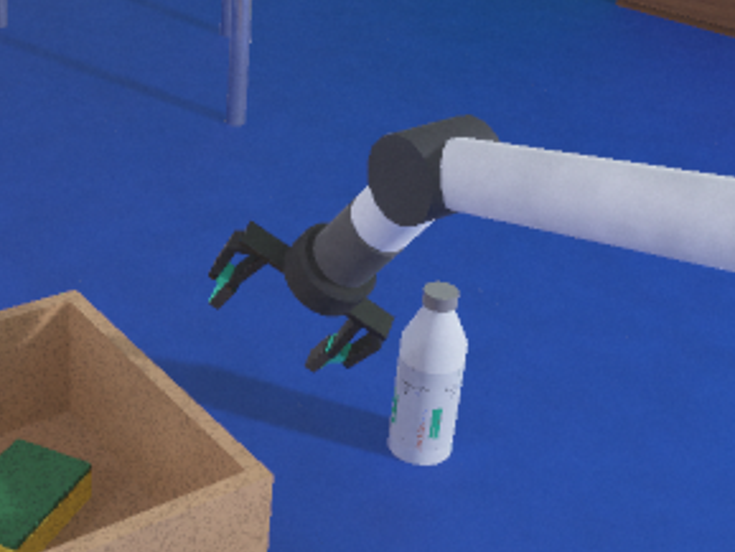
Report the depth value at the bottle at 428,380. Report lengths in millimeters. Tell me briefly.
The camera is 1085 millimetres from the bottle at 428,380.
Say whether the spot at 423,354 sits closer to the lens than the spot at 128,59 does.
yes
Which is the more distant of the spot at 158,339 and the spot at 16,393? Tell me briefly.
The spot at 158,339 is further.
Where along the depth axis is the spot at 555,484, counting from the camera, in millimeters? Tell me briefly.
The spot at 555,484 sits about 1126 millimetres away.
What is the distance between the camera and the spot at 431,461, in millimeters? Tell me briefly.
The camera is 1129 millimetres from the spot at 431,461.
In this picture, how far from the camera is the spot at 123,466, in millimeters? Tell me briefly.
Depth: 1074 millimetres.
